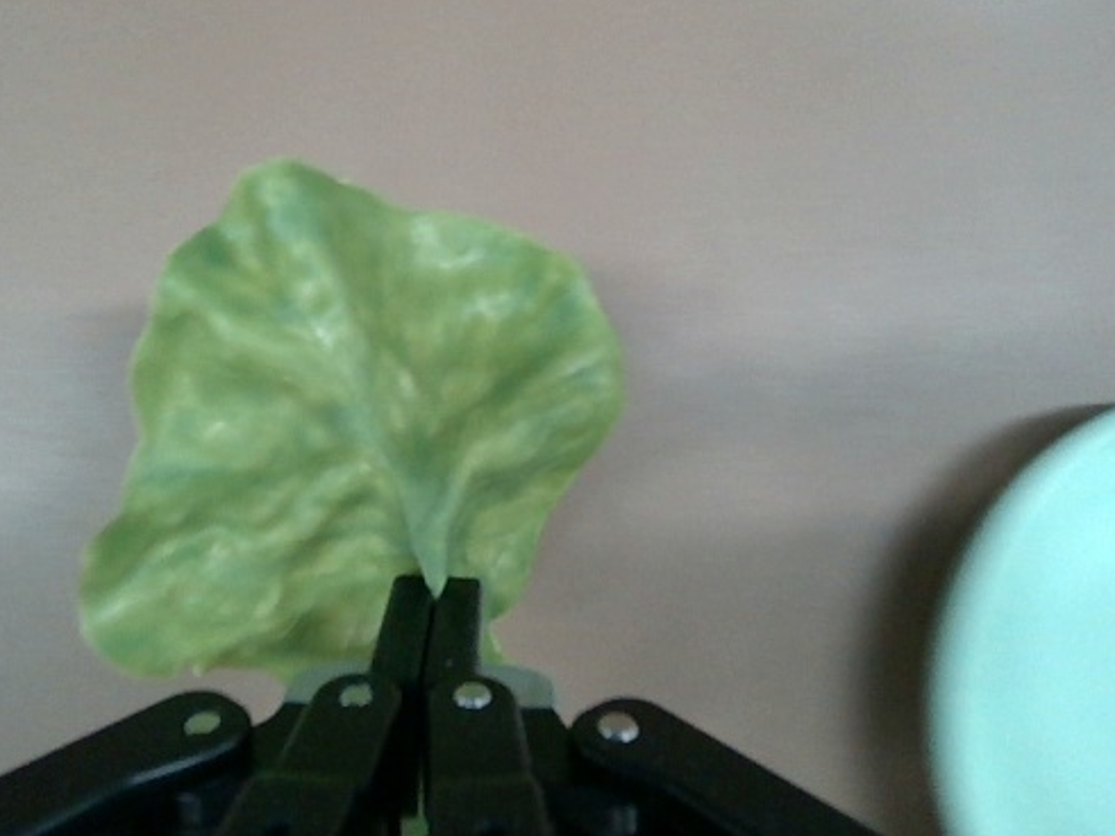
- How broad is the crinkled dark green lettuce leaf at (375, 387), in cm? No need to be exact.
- Around 8 centimeters
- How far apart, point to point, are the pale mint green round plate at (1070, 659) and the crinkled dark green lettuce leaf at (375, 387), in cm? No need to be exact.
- Around 23 centimeters
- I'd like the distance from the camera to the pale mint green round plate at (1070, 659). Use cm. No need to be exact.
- Around 26 centimeters
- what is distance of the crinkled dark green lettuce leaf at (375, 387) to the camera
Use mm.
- Around 170 millimeters
